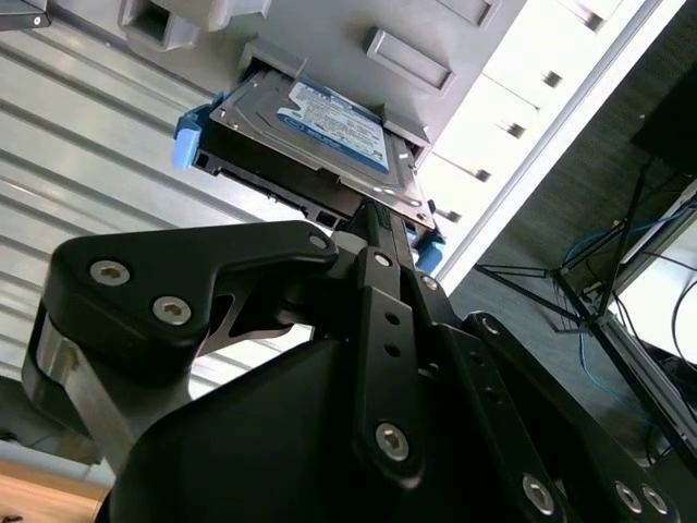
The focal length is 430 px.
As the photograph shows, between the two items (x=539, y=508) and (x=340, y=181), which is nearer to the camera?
(x=539, y=508)

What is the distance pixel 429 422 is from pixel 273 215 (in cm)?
28.8

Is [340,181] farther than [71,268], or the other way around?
[340,181]

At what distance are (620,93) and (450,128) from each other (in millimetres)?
1013

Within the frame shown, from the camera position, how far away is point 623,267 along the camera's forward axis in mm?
1193

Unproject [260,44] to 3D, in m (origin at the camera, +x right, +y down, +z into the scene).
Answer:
(-0.054, -0.133, 0.267)

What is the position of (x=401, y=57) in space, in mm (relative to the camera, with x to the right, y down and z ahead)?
(35, -128, 275)

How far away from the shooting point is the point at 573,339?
147.6 centimetres

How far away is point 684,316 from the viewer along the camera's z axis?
4.102ft

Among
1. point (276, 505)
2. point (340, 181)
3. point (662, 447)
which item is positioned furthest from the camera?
point (662, 447)

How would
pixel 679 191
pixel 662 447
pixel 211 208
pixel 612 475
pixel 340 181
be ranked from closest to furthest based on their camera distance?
pixel 612 475
pixel 340 181
pixel 211 208
pixel 679 191
pixel 662 447

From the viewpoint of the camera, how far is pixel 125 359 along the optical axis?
0.236ft

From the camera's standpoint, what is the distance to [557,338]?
1.479 m

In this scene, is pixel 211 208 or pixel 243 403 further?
pixel 211 208

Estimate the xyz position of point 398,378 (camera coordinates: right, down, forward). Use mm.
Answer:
(9, 22, 79)

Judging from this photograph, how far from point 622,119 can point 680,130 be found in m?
0.129

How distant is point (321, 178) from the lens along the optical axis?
172 millimetres

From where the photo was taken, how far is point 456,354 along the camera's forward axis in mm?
94

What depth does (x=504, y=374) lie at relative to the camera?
0.107 meters

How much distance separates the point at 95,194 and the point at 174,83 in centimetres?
11.6

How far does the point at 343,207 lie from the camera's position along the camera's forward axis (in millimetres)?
179

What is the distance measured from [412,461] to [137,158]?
0.330 m
